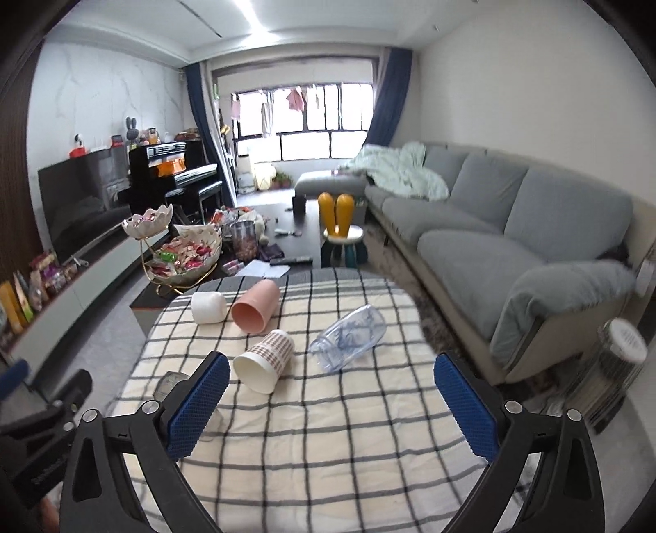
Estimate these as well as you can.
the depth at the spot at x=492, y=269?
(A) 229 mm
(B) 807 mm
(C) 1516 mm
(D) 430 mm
(B) 807 mm
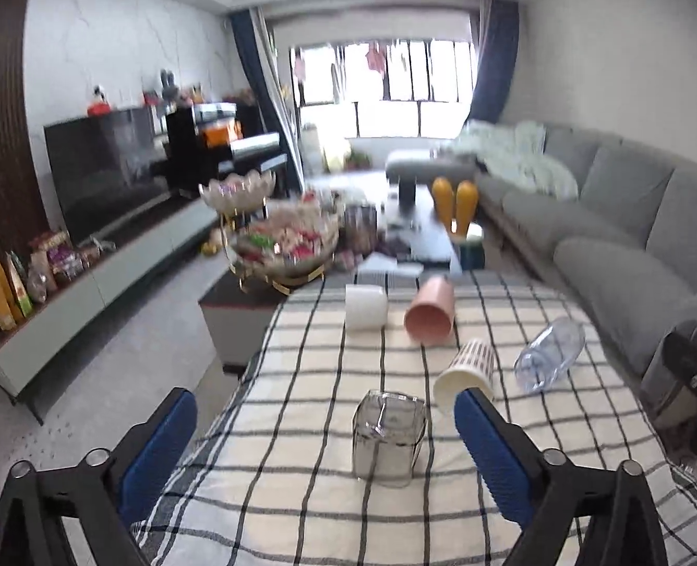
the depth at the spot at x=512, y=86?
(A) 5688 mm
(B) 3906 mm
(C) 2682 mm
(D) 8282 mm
(C) 2682 mm
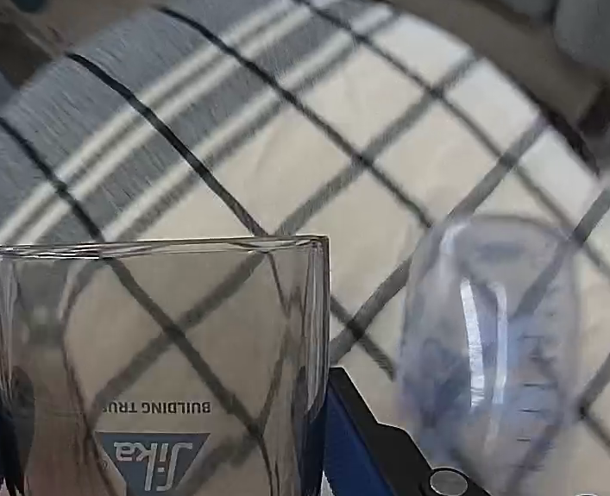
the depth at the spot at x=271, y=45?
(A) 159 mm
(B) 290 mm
(B) 290 mm
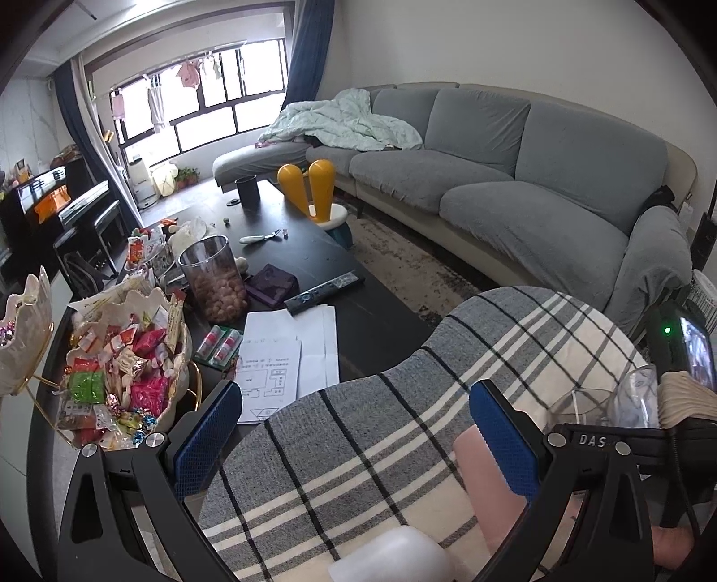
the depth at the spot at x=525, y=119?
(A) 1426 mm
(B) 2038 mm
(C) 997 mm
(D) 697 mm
(C) 997 mm
